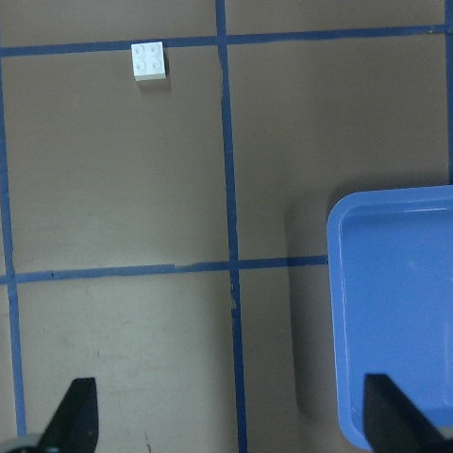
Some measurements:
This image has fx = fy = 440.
**Question:** Robot, how far are your fingertips from the white block near <147, 54>?
**Answer:** 38.0 centimetres

